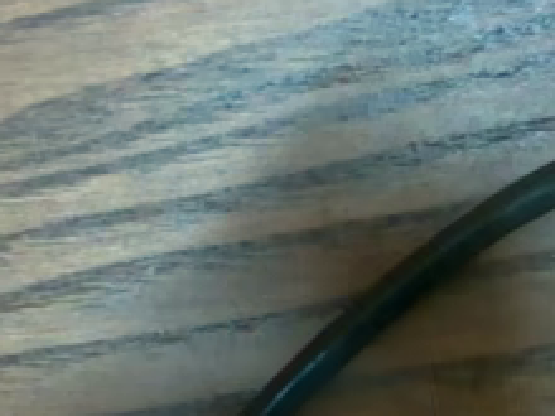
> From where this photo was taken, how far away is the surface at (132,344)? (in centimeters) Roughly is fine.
11
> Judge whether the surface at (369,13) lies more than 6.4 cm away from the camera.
Yes
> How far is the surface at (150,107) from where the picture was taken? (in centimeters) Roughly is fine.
11
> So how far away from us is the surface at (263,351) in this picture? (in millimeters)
105
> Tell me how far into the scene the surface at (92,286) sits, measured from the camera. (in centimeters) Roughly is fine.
11
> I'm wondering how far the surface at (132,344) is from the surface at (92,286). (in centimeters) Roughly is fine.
1
